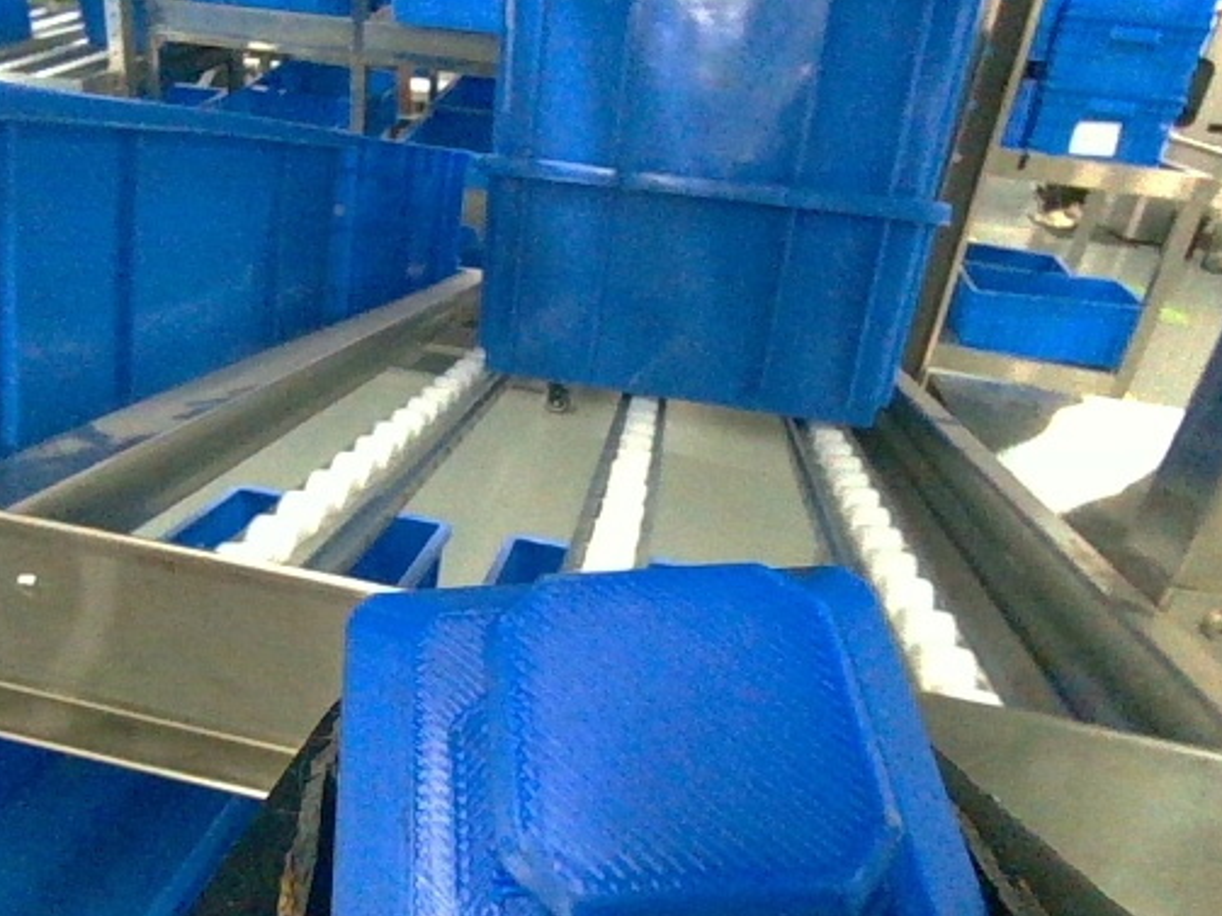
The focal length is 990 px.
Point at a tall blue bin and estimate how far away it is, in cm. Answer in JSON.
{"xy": [713, 227], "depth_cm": 74.0}
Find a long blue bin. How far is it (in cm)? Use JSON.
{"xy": [3, 263], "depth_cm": 42.6}
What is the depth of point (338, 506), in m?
0.502
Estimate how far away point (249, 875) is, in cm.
7.0
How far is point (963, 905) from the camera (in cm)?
6.8
